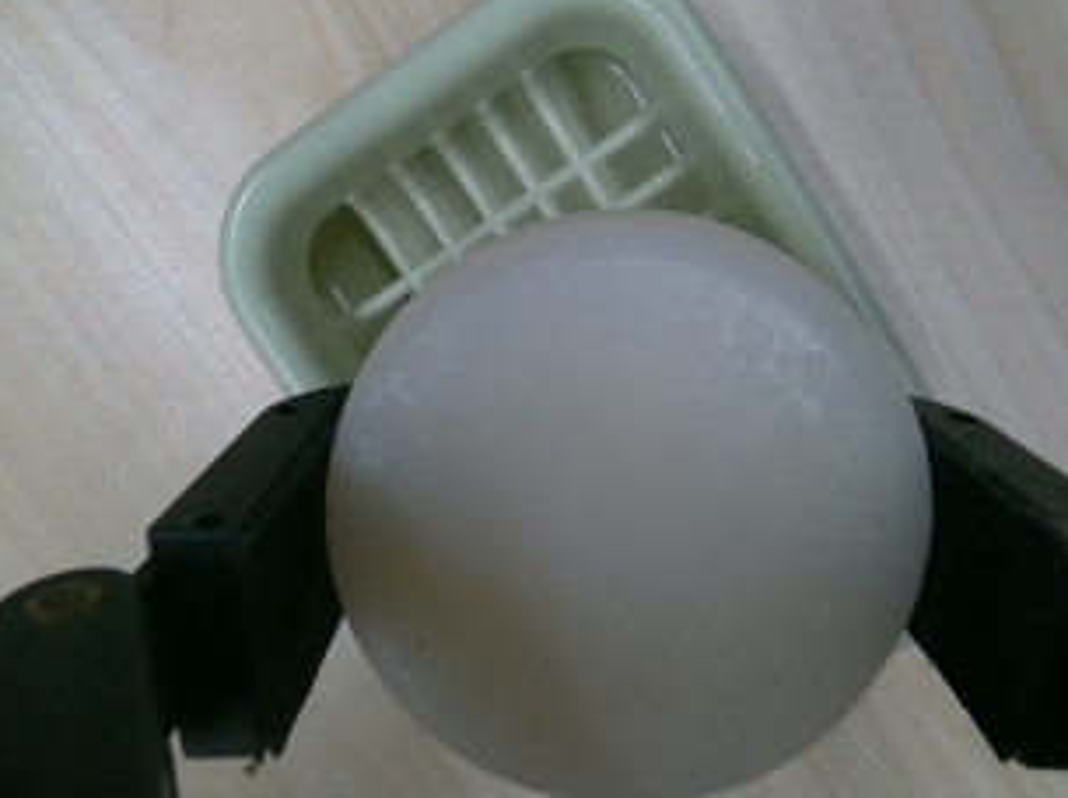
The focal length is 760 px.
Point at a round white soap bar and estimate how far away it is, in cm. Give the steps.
Pixel: (632, 509)
Opposite edges: (330, 504), (929, 504)
Apparent size = 929 − 330 = 599 px
Real size ≈ 6.2 cm
Depth = focal length × real size ÷ apparent size = 760 × 6.2 ÷ 599 = 7.9 cm
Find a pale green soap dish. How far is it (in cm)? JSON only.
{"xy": [569, 106], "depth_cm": 13.0}
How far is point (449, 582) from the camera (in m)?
0.08
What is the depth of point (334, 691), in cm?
16.5
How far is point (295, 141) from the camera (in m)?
0.12
